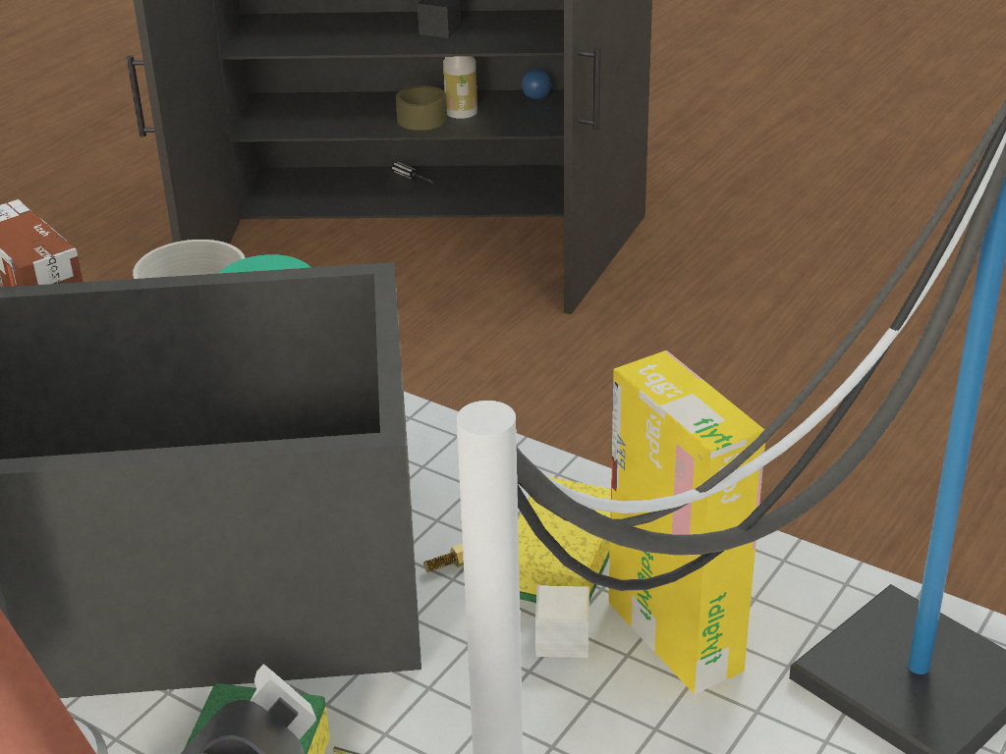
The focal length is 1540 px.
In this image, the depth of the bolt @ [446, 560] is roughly 100.7 cm.
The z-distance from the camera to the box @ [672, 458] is 85.0 cm.
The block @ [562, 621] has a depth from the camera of 92.4 cm.
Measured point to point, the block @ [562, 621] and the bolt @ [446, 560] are 11.3 cm apart.
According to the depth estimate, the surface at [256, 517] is 86.0 cm from the camera.
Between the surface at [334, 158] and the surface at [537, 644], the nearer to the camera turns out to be the surface at [537, 644].
